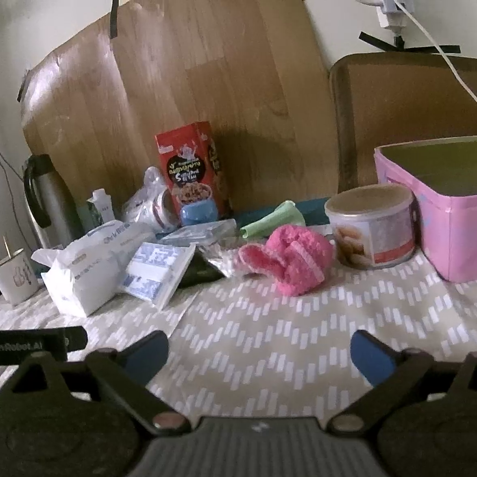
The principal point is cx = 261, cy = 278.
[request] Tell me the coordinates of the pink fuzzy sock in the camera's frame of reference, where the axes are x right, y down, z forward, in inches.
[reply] [0.9, 0.1, 9.5]
